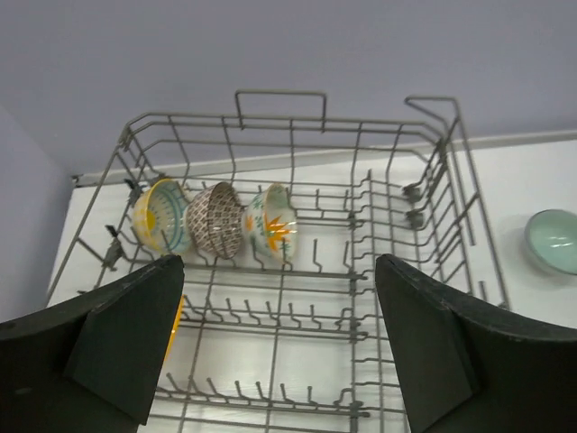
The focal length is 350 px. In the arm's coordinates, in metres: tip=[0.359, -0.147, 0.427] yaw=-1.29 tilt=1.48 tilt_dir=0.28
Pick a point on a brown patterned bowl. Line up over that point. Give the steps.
Brown patterned bowl: pixel (213, 216)
Going straight down, the gripper lands at: (284, 392)
Gap right in the image ≈ -0.100 m
Gap up in the image ≈ 0.210 m
Image right, in the arm's axes = (cos(yaw), sin(yaw)) = (cos(-1.29), sin(-1.29)) = (0.277, -0.961)
Image up, in the arm's axes = (-sin(yaw), cos(yaw)) = (0.961, 0.277)
Move = gap right * image right + gap up * image up = -0.100 * (0.277, -0.961) + 0.210 * (0.961, 0.277) = (0.174, 0.154) m
Goal = tip + move = (0.359, -0.147) + (0.174, 0.154) = (0.533, 0.007) m
Length of the move = sqrt(0.174^2 + 0.154^2) = 0.232 m
Lined up before the move (within 0.02 m)? 0.232 >= 0.02, so no
